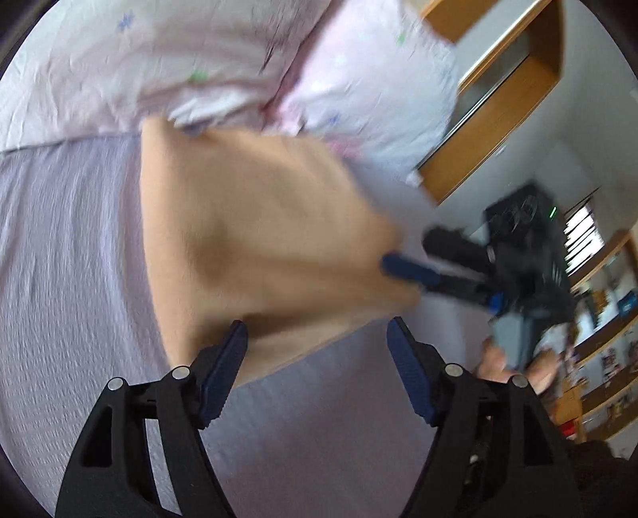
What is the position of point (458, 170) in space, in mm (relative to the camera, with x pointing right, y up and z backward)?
(1043, 672, -1531)

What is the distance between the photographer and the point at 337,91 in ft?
1.04

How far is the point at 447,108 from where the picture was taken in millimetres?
450

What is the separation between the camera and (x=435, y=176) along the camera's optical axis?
166.7 centimetres

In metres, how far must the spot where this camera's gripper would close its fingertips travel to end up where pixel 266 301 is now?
0.03

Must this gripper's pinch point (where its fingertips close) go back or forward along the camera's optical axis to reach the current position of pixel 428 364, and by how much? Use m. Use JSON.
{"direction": "back", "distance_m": 0.053}

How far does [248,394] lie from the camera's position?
0.443 feet

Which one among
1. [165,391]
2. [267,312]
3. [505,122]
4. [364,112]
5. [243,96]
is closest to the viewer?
[165,391]

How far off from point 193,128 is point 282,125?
0.477 feet

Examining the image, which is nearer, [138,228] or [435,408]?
[435,408]

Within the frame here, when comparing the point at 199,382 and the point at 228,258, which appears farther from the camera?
the point at 228,258

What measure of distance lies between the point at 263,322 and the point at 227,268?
0.04 metres

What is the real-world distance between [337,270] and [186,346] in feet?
0.39

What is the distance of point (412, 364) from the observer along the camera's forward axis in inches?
3.28

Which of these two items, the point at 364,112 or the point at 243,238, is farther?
the point at 364,112

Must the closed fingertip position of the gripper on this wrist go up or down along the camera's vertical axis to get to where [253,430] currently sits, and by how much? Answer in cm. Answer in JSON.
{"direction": "down", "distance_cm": 7.0}

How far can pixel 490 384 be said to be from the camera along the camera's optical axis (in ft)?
0.21

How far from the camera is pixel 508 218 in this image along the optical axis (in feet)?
0.59

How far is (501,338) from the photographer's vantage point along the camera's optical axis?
0.534ft

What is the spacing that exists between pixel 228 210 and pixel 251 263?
0.04 metres

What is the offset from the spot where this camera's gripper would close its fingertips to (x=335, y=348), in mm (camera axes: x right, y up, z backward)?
(14, -37, -63)

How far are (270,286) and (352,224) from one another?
108mm

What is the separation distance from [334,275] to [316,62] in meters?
0.33

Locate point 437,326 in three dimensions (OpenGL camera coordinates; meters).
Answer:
(0.163, -0.091, -0.303)

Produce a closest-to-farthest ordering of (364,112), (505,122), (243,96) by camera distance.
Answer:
(243,96) → (364,112) → (505,122)

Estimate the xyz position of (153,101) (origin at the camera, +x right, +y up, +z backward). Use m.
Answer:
(-0.171, 0.166, -0.172)

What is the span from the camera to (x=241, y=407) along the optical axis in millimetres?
128
